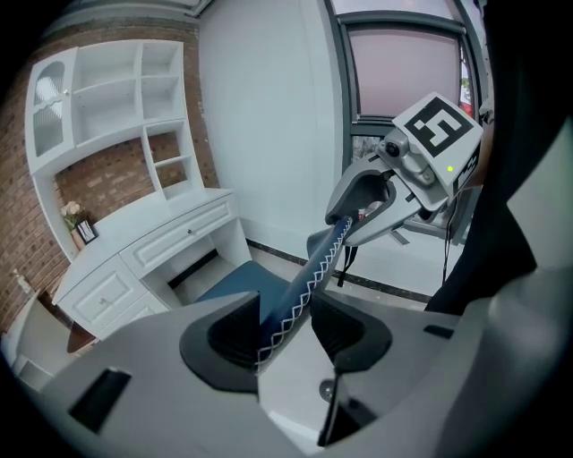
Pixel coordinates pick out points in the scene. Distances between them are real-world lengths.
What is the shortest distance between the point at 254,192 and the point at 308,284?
1.079 m

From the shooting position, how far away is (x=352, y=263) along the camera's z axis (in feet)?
2.877

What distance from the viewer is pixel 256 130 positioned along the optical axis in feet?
2.616

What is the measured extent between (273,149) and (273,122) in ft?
0.575

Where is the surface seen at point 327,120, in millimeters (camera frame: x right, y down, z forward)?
(214, -531, 552)

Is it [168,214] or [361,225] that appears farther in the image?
[168,214]

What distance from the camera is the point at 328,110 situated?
20.58 inches

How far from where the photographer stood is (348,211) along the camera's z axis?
0.190m

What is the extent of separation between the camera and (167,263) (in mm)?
965

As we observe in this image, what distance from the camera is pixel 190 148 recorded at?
2.431 feet

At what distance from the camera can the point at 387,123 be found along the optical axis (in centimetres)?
56.9

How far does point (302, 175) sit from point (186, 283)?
140.0 centimetres

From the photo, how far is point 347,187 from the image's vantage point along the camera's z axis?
0.167 meters

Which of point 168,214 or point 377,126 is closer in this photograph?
point 168,214

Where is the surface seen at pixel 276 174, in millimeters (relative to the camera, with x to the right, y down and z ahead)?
(-55, -361, 898)

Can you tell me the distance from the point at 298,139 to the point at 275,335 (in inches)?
33.26

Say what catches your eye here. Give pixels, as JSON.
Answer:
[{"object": "white shelf hutch", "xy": [106, 106]}, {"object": "blue seat", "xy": [237, 282]}, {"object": "white desk", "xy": [151, 237]}]
